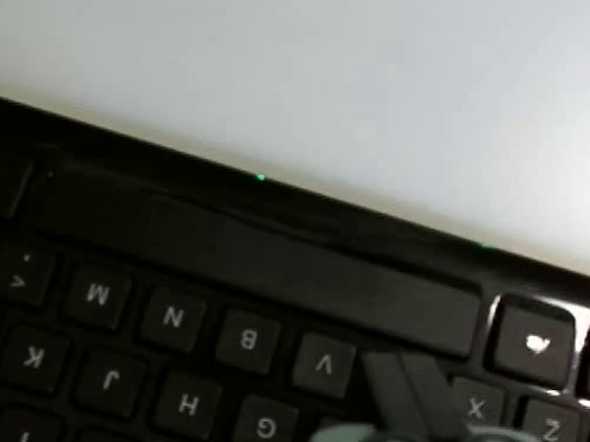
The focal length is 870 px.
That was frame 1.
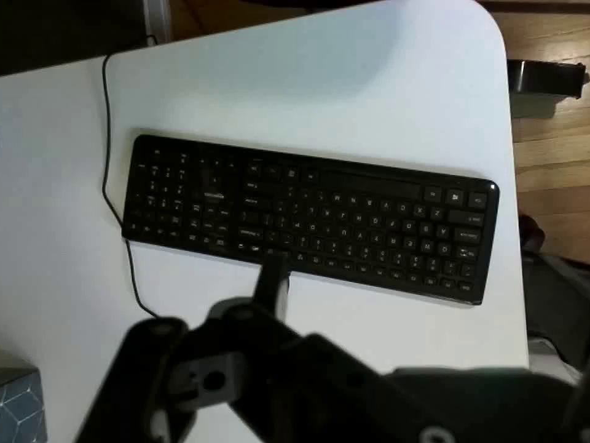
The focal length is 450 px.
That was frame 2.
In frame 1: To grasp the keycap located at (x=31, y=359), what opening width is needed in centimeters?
Close to 1.4 centimetres.
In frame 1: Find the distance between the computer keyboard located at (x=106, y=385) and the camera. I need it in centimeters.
It's 20.4 centimetres away.
